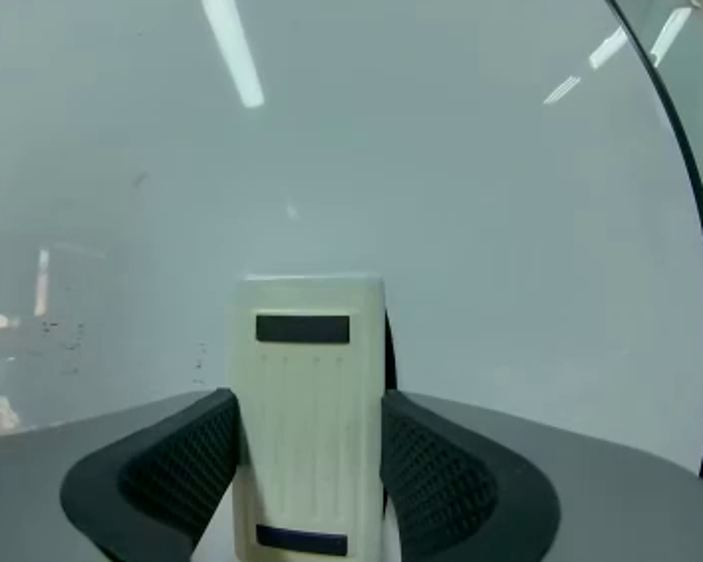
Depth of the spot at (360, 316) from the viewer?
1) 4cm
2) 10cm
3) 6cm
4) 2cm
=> 2)
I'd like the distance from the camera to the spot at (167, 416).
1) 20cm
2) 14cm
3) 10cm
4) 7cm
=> 4)
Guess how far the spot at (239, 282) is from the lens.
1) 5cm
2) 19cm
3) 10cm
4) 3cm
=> 3)
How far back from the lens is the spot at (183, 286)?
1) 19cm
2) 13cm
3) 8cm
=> 2)
